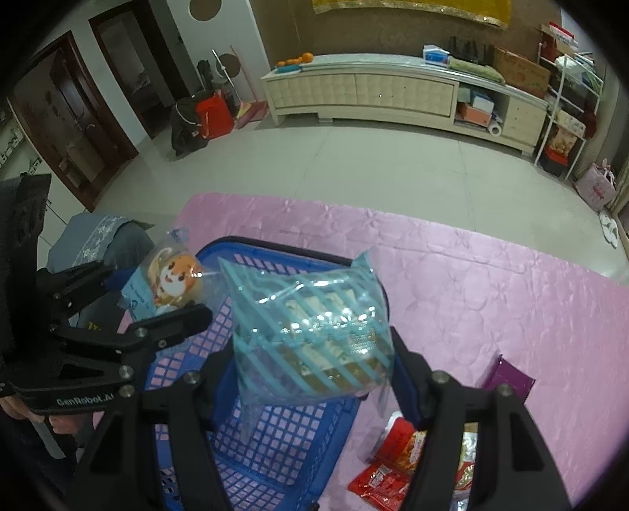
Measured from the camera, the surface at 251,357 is 3.6 inches away.
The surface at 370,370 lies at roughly 3.7 inches from the camera.
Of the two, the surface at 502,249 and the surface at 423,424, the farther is the surface at 502,249.
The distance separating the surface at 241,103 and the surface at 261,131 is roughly 16.0 inches.
